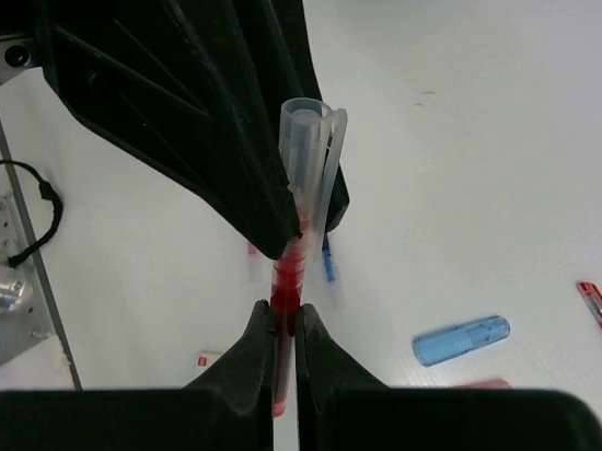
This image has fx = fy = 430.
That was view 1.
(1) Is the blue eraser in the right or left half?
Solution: right
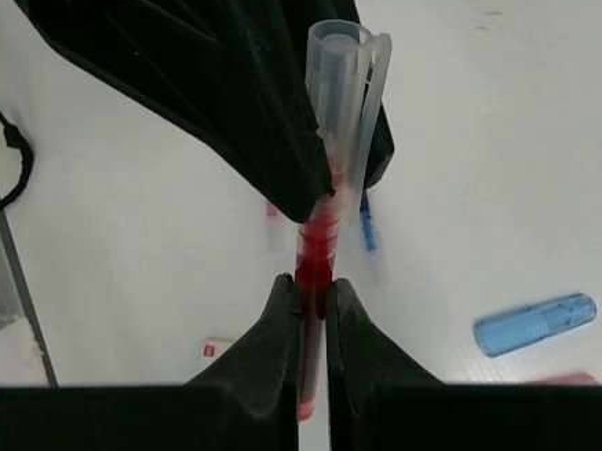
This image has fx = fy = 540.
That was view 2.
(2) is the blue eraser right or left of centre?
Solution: right
